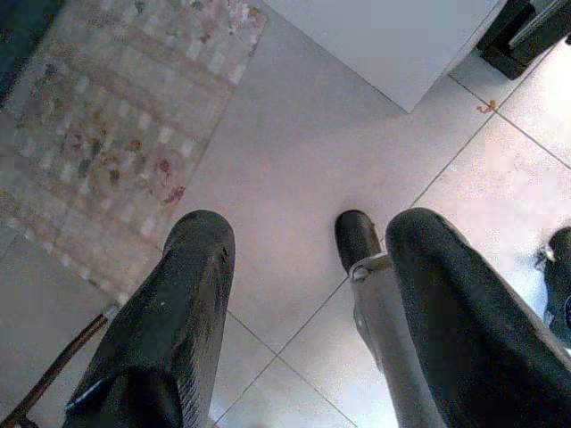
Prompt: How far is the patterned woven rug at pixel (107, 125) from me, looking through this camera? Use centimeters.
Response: approximately 69.6 cm

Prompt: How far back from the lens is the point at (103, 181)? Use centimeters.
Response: approximately 70.7 cm

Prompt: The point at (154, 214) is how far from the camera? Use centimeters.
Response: approximately 69.3 cm

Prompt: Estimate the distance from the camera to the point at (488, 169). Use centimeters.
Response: approximately 58.7 cm

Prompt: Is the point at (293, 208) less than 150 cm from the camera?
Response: yes

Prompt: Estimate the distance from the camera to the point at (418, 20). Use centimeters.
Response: approximately 32.4 cm

